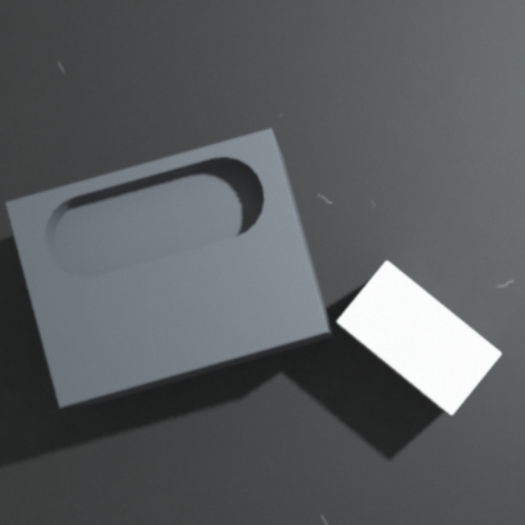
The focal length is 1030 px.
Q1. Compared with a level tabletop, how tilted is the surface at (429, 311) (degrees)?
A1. about 0°

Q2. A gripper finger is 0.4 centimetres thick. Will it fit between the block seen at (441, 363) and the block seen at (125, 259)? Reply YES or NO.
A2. YES

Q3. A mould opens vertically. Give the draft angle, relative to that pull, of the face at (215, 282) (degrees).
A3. about 90°

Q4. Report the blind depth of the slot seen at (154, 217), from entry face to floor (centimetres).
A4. about 1.6 centimetres

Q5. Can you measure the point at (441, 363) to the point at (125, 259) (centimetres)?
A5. about 17.2 centimetres

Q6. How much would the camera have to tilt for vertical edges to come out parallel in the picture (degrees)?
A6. about 81°

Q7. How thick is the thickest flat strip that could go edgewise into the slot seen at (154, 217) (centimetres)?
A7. about 4.2 centimetres

